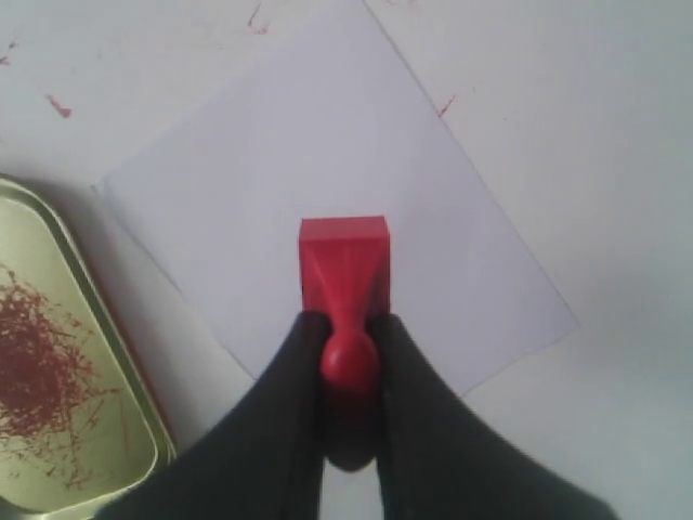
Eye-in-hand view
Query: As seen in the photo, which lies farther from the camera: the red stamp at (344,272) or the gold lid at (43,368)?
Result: the gold lid
